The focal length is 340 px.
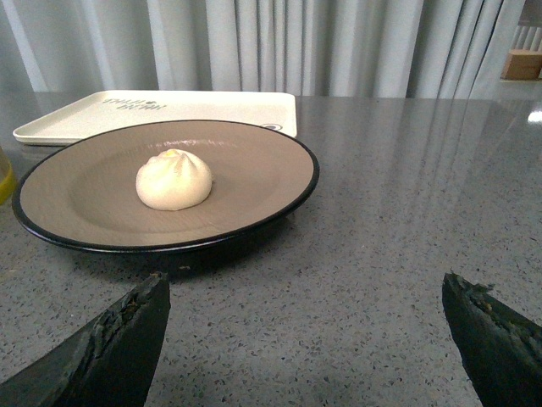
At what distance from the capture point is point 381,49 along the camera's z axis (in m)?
0.664

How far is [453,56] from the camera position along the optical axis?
640mm

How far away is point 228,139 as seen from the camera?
13.68 inches

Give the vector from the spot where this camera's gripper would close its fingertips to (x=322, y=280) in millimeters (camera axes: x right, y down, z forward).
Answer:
(26, 26, 124)

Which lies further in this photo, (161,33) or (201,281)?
(161,33)

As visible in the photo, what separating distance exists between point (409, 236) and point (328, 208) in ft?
0.241

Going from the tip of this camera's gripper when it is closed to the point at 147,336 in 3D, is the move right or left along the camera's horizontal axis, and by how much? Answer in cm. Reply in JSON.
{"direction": "left", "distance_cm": 3.9}

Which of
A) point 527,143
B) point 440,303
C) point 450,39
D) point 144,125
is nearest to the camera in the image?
point 440,303

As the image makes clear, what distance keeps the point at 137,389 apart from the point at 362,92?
729 millimetres

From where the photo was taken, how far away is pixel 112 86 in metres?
0.705

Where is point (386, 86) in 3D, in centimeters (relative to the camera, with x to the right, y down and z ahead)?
(23.6, -24.9, 68.8)

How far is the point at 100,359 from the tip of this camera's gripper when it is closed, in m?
0.054

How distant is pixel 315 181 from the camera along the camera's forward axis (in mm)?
247

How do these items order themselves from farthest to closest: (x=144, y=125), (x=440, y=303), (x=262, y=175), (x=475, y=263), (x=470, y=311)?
(x=144, y=125) → (x=262, y=175) → (x=475, y=263) → (x=440, y=303) → (x=470, y=311)

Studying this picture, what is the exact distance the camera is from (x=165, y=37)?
642 millimetres

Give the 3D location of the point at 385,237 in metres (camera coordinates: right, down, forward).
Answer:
(0.091, 0.024, 0.267)

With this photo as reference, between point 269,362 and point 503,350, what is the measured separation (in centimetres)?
11.9

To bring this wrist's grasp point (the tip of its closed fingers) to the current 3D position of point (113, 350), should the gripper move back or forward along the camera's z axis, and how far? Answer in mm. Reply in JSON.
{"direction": "back", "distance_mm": 30}

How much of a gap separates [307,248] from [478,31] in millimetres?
611

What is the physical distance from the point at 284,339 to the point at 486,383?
115 millimetres

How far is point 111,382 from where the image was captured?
71 mm

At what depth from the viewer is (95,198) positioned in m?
0.273

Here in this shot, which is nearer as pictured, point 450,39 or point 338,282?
point 338,282

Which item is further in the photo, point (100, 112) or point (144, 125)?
point (100, 112)

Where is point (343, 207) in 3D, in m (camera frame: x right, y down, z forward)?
(0.066, 0.000, 0.308)

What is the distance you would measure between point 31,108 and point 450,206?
68.5 centimetres

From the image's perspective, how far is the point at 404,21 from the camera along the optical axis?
61.7 cm
